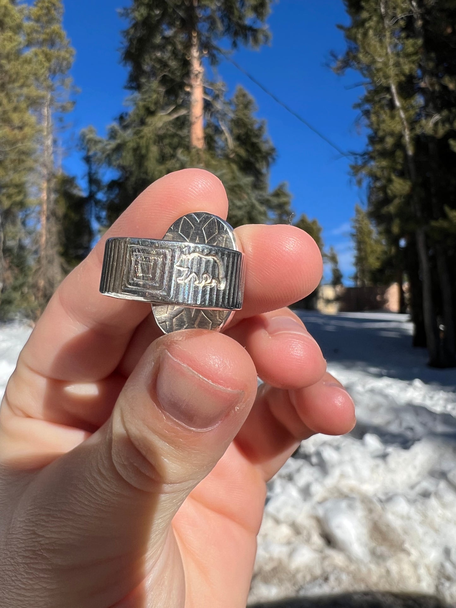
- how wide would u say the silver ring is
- 2.2 cm
